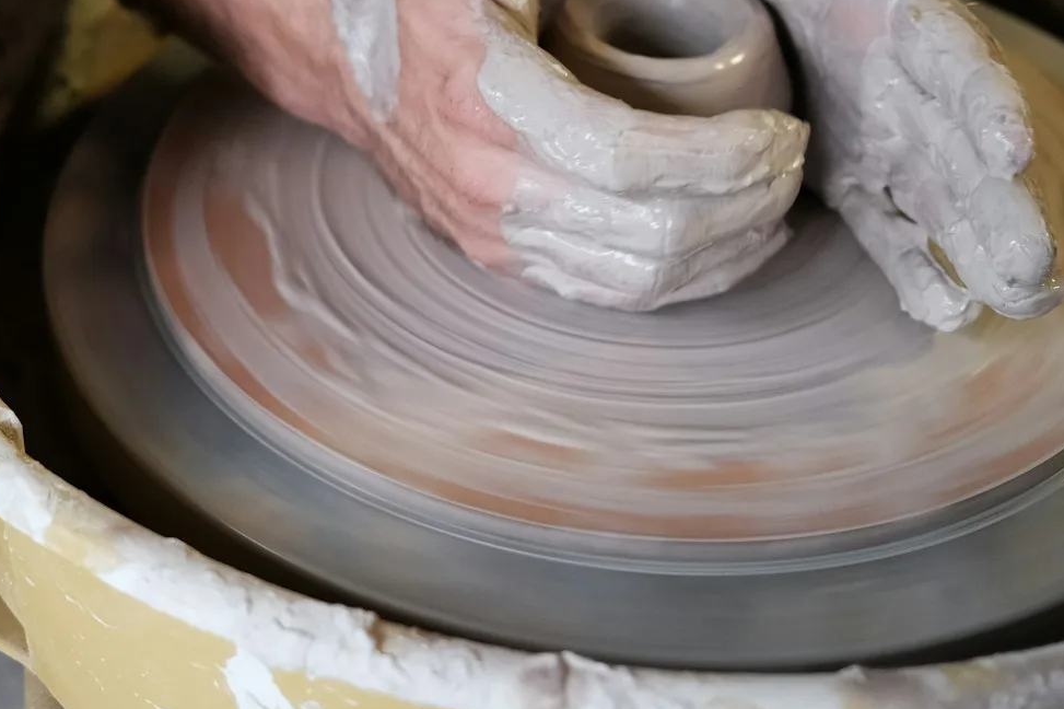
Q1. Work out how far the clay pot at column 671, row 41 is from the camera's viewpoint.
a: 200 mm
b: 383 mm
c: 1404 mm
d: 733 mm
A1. d

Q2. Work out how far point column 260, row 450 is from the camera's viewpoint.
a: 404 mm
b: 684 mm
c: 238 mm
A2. b

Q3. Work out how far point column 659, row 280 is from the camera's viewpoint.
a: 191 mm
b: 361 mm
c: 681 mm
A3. c

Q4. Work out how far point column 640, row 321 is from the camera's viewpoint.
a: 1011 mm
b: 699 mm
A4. b

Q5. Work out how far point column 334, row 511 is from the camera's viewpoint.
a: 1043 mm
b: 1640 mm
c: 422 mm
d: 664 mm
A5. d

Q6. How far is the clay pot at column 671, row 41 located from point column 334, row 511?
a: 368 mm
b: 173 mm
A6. b

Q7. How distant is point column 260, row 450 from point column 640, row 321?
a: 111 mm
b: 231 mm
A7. a

